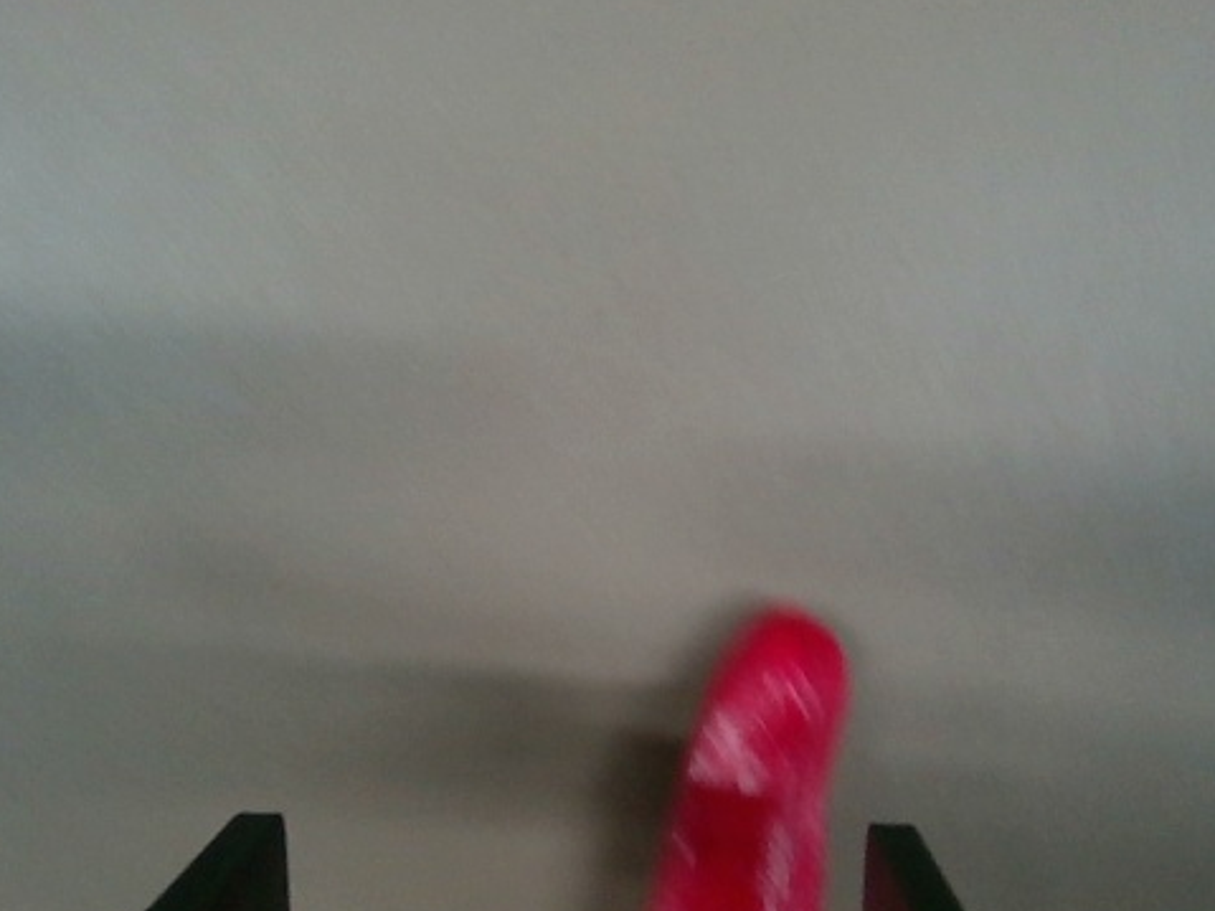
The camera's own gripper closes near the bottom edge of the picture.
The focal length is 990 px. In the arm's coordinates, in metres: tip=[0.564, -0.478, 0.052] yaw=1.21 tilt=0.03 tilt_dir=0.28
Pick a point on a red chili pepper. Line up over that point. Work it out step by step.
Red chili pepper: at (747, 904)
Going straight down, the gripper lands at: (589, 759)
Gap right in the image ≈ 0.031 m
Gap up in the image ≈ -0.018 m
Image right, in the arm's axes = (cos(yaw), sin(yaw)) = (cos(1.21), sin(1.21)) = (0.353, 0.936)
Image up, in the arm's axes = (-sin(yaw), cos(yaw)) = (-0.936, 0.353)
Move = gap right × image right + gap up × image up = 0.031 × (0.353, 0.936) + (-0.018) × (-0.936, 0.353) = (0.028, 0.023) m
New position = tip + move = (0.564, -0.478) + (0.028, 0.023) = (0.592, -0.455) m
Distance to move = √(0.028² + 0.023²) = 0.036 m
Lined up before moving (within 0.02 m)? 0.036 ≥ 0.02, so no
